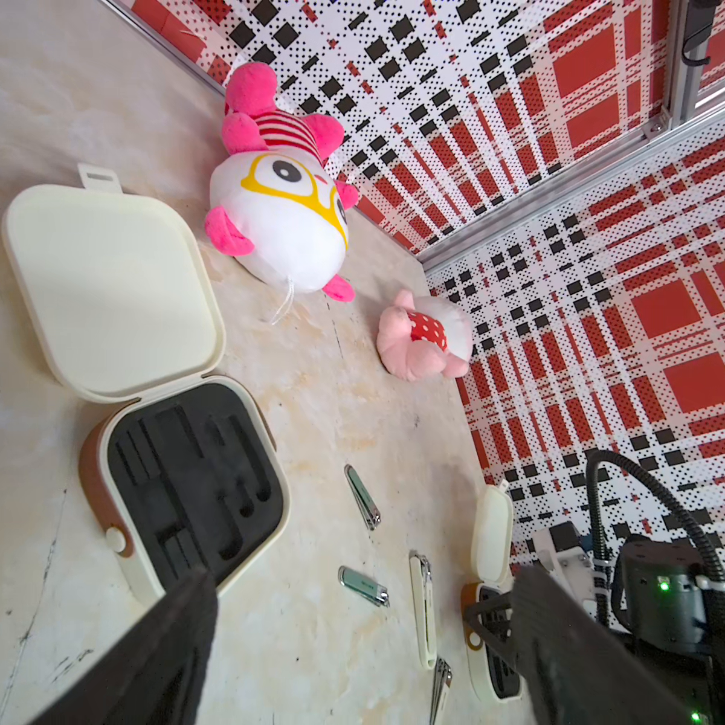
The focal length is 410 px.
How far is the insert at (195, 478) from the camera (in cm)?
21.9
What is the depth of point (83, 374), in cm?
19.3
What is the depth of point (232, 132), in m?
0.315
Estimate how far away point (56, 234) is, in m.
0.197
